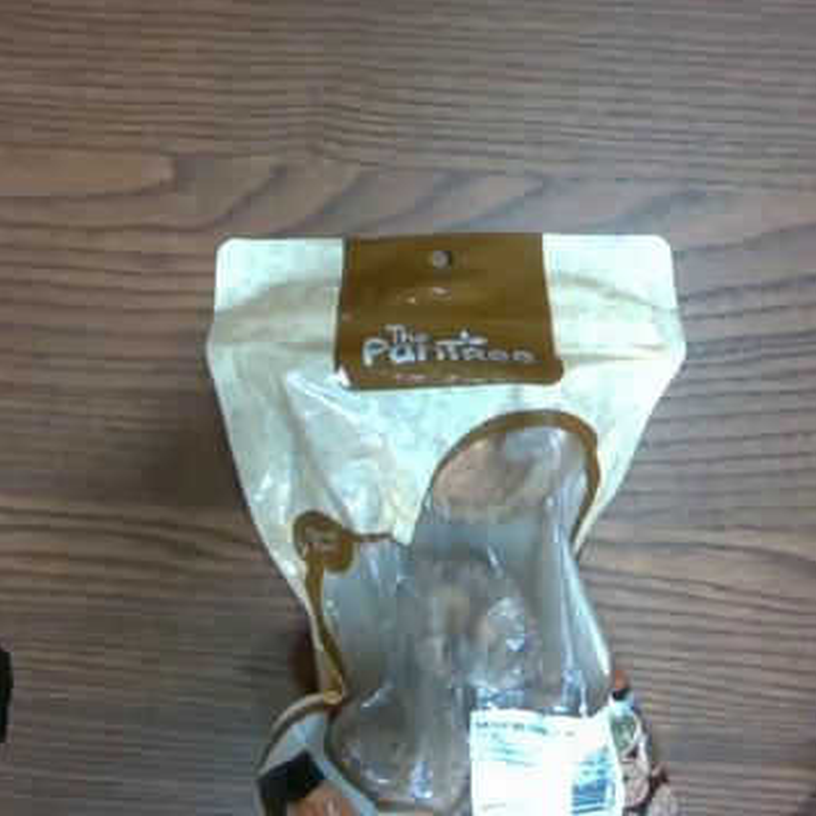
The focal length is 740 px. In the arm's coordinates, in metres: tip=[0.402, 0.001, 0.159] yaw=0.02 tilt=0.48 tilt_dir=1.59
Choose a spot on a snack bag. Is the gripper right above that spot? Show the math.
Snack bag: at (445, 368)
Where the gripper would land: (394, 525)
Offset right in the picture ≈ 0.015 m
Offset up in the picture ≈ 0.049 m
Picture right, in the arm's axes = (cos(yaw), sin(yaw)) = (cos(0.02), sin(0.02)) = (1.000, 0.020)
Picture up, in the arm's axes = (-sin(yaw), cos(yaw)) = (-0.020, 1.000)
Move = offset right × picture right + offset up × picture up = 0.015 × (1.000, 0.020) + 0.049 × (-0.020, 1.000) = (0.014, 0.049) m
Goal = tip + move = (0.402, 0.001) + (0.014, 0.049) = (0.416, 0.050) m
Distance to move = √(0.014² + 0.049²) = 0.051 m
Lined up (within 0.02 m)? 0.051 ≥ 0.02, so no
